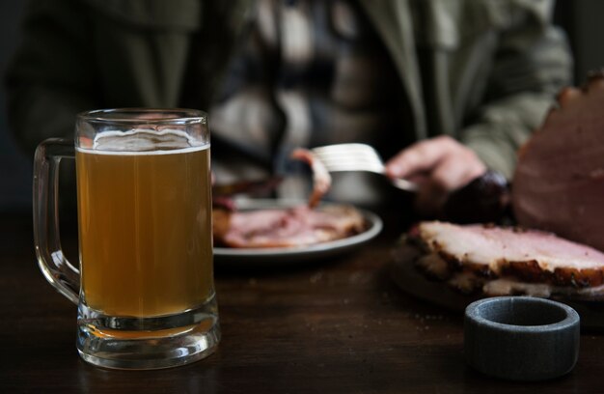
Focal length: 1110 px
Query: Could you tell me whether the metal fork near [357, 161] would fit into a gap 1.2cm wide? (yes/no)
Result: No
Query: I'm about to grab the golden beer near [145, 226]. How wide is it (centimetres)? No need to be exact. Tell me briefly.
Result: I'd say 8cm.
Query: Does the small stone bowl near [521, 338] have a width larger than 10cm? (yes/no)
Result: No
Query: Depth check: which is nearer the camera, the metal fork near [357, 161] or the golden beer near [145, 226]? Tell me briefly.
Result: The nearer one is the golden beer.
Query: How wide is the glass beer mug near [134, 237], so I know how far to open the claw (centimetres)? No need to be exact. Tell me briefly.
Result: It's about 10cm across.
